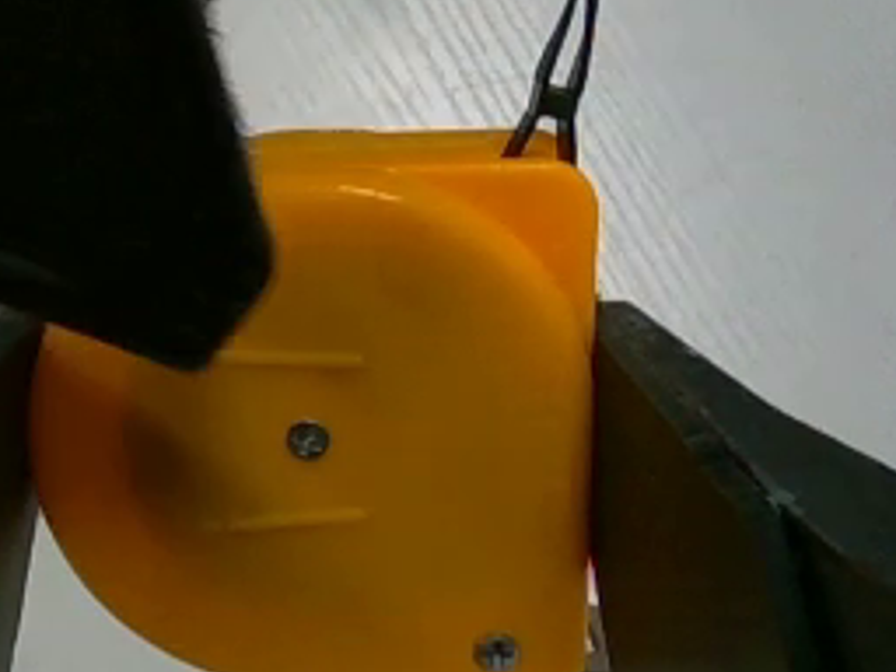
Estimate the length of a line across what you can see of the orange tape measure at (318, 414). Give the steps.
Actual span ≈ 5.2 cm
Endpoints: (33, 414), (593, 414)
Span in pixels = 593 − 33 = 560 px
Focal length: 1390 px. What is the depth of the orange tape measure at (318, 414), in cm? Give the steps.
Depth = focal length × actual span ÷ span in pixels = 1390 × 5.2 ÷ 560 = 12.9 cm
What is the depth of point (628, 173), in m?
0.387
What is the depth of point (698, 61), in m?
0.397
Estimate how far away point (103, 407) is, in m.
0.129
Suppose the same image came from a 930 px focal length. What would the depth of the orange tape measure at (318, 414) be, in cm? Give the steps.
Depth = focal length × actual span ÷ span in pixels = 930 × 5.2 ÷ 560 = 8.6 cm
